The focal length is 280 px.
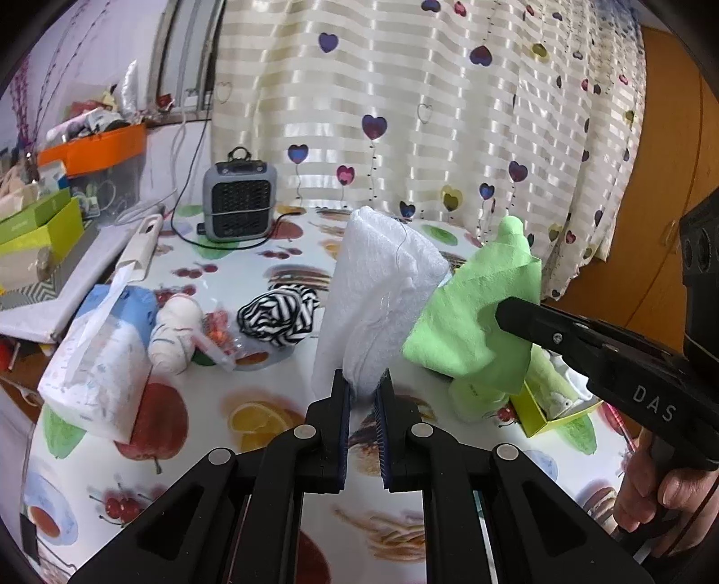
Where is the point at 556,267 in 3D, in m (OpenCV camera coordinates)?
(0.776, -0.149, 0.884)

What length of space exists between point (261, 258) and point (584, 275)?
1.139m

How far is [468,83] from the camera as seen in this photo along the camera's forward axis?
0.483 meters

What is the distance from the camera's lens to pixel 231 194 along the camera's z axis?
36.0 cm

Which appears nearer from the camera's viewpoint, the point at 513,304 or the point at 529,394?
the point at 513,304

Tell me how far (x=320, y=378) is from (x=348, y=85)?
2.043 ft

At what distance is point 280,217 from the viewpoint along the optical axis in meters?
0.533

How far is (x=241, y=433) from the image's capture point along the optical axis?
197mm

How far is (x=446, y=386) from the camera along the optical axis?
28.0 cm

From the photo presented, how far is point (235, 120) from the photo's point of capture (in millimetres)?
439

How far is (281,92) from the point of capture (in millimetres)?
438

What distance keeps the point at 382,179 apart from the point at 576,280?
88.5 centimetres

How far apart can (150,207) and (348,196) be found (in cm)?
49.2

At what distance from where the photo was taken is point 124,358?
0.162 meters

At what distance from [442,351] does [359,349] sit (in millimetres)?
92

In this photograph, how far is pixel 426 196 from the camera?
695 mm

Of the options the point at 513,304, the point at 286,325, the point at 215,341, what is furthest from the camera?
the point at 286,325

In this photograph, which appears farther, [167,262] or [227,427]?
[167,262]

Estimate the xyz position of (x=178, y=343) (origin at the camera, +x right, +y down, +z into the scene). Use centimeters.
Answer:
(-16.0, 3.4, 20.7)

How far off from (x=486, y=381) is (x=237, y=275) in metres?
0.332

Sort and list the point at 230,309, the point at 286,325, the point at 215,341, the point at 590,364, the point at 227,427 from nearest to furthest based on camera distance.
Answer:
the point at 590,364 → the point at 227,427 → the point at 215,341 → the point at 286,325 → the point at 230,309

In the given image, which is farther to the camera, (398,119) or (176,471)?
(398,119)

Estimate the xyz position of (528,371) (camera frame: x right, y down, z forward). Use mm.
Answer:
(193, 75, 266)
